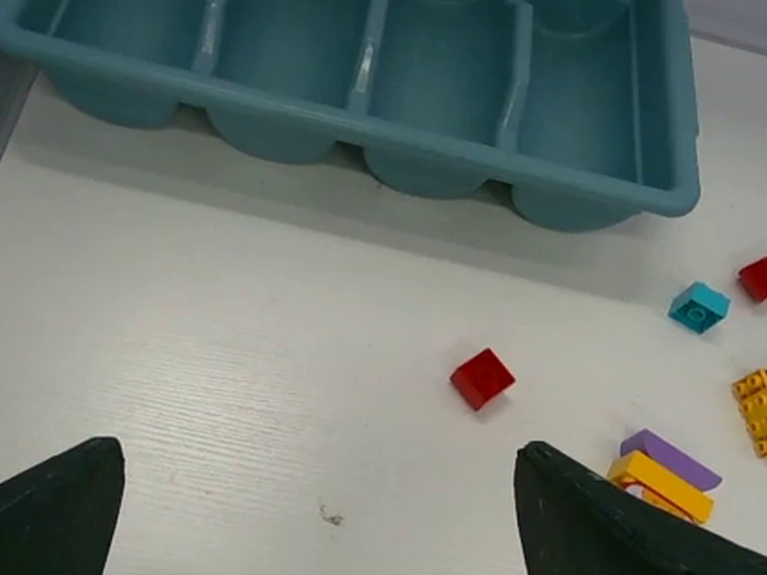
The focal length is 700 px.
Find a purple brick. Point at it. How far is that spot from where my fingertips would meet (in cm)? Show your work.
Where the fingertips would meet: pixel (313, 453), depth: about 14.9 cm
Purple brick: pixel (644, 441), depth: about 48.2 cm
Forward = object depth - fingertip depth = 48.2 - 14.9 = 33.3 cm
Right of the fingertips: about 21.8 cm
Down from the fingertips: about 3.0 cm
Distance = sqrt(forward^2 + right^2 + down^2) = sqrt(33.3^2 + 21.8^2 + 3.0^2) = 39.9 cm
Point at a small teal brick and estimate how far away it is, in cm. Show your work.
Location: (700, 308)
Edges: (678, 296), (720, 319)
Span in pixels = sqrt((720 - 678)^2 + (319 - 296)^2) = 48 px
Physical span: about 3.7 cm
Depth = focal length * physical span / span in pixels = 700 * 3.7 / 48 = 54.0 cm
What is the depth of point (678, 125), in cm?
52.3
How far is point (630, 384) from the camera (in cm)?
53.5
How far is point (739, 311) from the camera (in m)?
0.58
